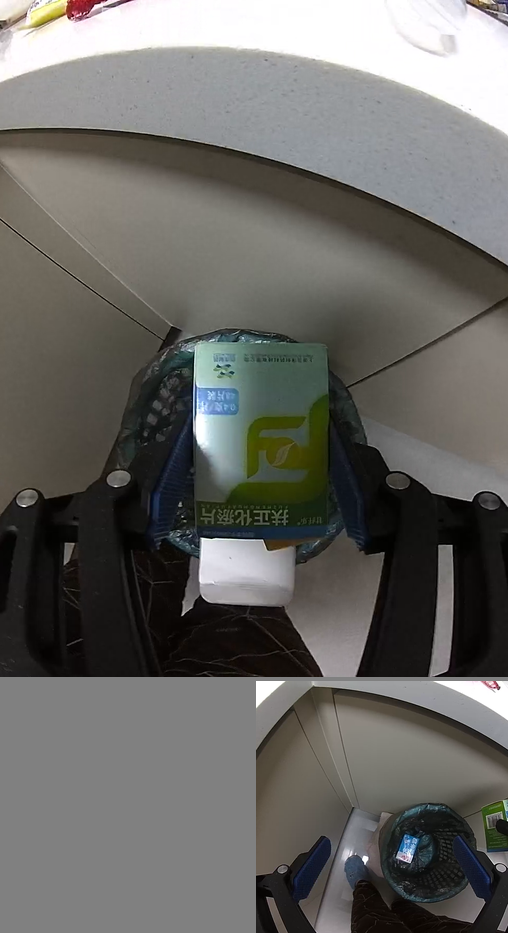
Input: Which is farther out, the box at (494,839) or the small blue packet at (407,848)?
Output: the small blue packet
Input: Find the distance between the white L-shaped countertop at (392,681) and the camera.
Output: 116 mm
Input: What's the range from the camera to point (422,805)?
Output: 399 mm
Input: the depth at point (444,788)?
Output: 324 mm
Input: Check: point (290,752) nearer than 100 mm to camera?
Output: no
Input: What is the depth value of point (313,760)?
Output: 276 mm
Input: Measure how far the white L-shaped countertop at (392,681) and point (422,805) are from each other.
Output: 325 mm
Input: What's the as-the-crow-flies distance from point (403,711) to the small blue packet at (407,848)?
Output: 497 mm
